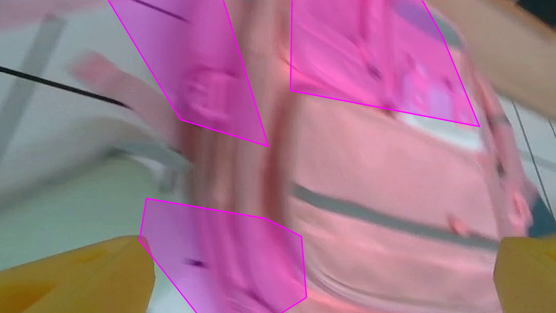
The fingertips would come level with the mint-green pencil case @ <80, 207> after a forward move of 9.5 cm.
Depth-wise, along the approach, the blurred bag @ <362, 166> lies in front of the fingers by 19.0 cm.
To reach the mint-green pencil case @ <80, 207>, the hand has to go left.
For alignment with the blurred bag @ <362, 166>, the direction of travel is right.
